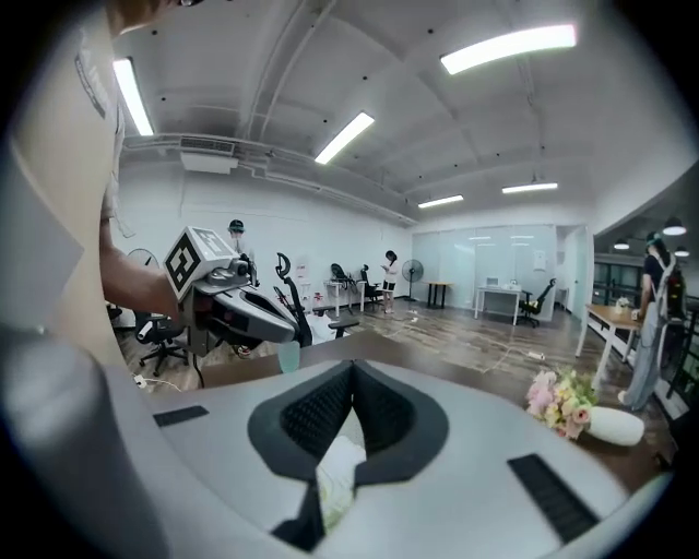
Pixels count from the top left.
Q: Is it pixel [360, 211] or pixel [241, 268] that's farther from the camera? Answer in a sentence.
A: Comparing pixel [241, 268] and pixel [360, 211], the more distant object is pixel [360, 211].
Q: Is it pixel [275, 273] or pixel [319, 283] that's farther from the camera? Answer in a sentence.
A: Comparing pixel [319, 283] and pixel [275, 273], the more distant object is pixel [319, 283].
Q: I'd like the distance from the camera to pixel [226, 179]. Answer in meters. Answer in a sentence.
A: From the lens, pixel [226, 179] is about 2.48 metres away.
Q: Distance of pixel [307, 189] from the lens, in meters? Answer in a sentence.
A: From the look of it, pixel [307, 189] is 3.22 metres from the camera.
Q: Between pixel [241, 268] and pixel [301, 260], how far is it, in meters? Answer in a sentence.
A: The distance separating pixel [301, 260] and pixel [241, 268] is roughly 3.50 metres.
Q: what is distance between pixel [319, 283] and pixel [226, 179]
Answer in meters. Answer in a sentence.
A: The real-world distance between pixel [319, 283] and pixel [226, 179] is approximately 2.99 metres.
